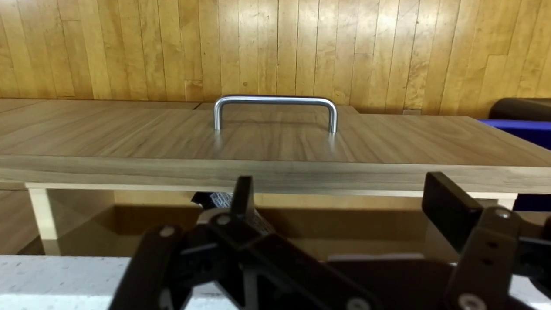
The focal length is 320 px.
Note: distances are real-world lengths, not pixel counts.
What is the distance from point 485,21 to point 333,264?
1111 mm

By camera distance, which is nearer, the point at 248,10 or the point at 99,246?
the point at 99,246

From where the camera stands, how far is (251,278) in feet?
0.32

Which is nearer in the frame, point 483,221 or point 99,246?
point 483,221

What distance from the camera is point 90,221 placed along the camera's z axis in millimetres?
301

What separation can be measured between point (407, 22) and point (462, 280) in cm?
101.9

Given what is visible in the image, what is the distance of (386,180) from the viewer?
22.5 centimetres

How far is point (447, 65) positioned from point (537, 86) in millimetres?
301

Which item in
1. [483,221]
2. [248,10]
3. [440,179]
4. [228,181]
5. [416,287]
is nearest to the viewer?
[416,287]

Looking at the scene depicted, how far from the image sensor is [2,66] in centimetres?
98.5

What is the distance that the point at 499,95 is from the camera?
1009 mm

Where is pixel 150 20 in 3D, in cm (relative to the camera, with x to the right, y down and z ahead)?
(-37.0, -39.6, 94.6)

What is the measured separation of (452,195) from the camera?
0.441ft

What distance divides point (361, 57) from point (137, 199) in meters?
0.83

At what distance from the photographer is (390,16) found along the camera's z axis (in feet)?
3.07

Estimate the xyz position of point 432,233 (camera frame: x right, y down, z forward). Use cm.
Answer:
(16.6, 8.3, 33.7)

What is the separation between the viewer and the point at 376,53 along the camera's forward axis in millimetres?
970

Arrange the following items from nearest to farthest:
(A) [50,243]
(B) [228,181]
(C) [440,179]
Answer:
(C) [440,179] < (B) [228,181] < (A) [50,243]

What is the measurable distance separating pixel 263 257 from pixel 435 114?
1.09 metres

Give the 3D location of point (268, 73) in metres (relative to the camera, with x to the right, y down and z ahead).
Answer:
(-0.020, -0.253, 0.993)

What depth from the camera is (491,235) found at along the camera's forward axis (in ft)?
0.32

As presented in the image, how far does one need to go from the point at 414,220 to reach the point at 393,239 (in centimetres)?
3.1

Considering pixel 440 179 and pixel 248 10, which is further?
pixel 248 10
